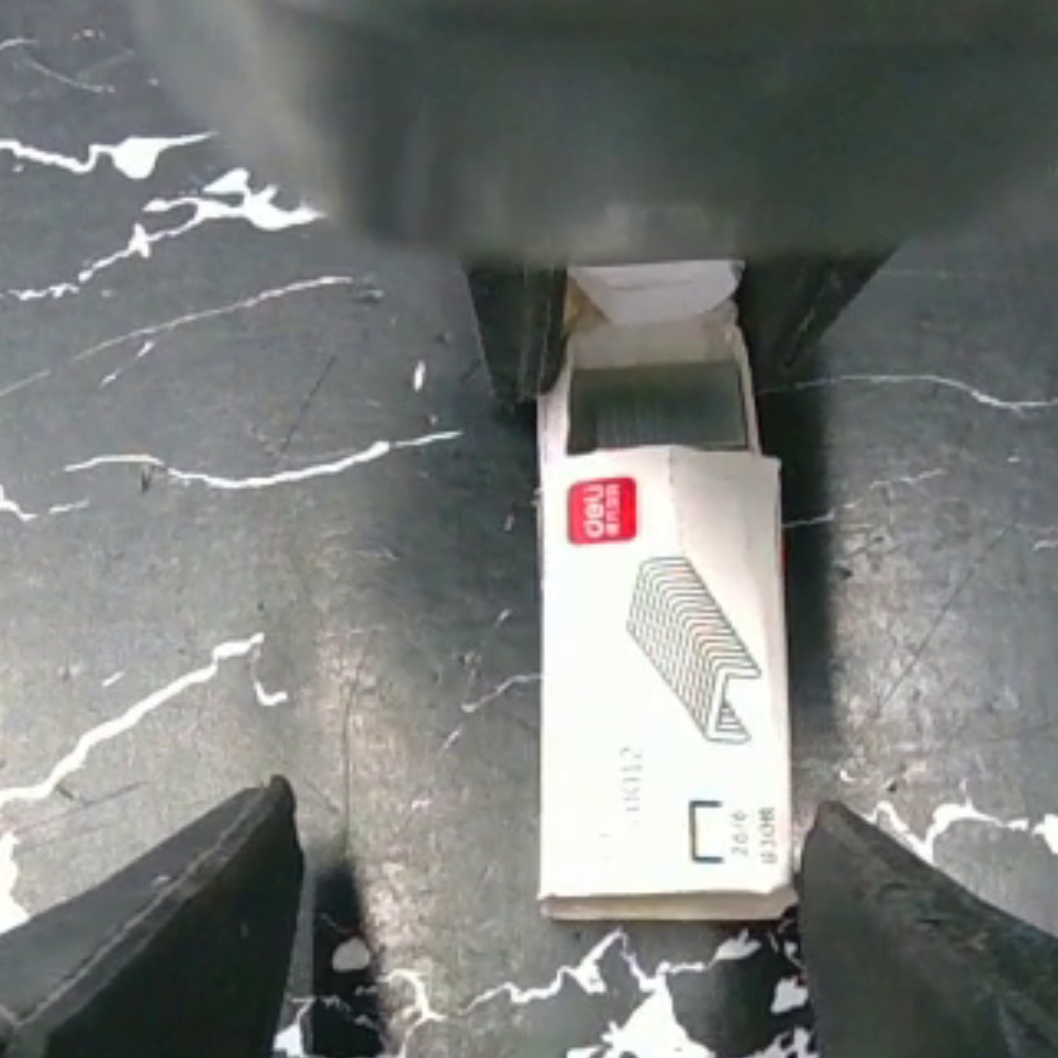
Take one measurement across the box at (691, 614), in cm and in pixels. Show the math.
Actual size ≈ 2.7 cm
Endpoints: (546, 615), (784, 614)
Size in pixels = √((784 - 546)² + (615 - 614)²) = 238 px
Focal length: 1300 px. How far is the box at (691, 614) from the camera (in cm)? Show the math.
Depth = focal length × actual size / size in pixels = 1300 × 2.7 / 238 = 14.7 cm
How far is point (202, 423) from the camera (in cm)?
18.0
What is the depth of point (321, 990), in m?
0.157
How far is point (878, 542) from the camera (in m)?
0.173
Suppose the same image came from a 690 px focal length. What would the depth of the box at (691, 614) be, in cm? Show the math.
Depth = focal length × actual size / size in pixels = 690 × 2.7 / 238 = 7.8 cm
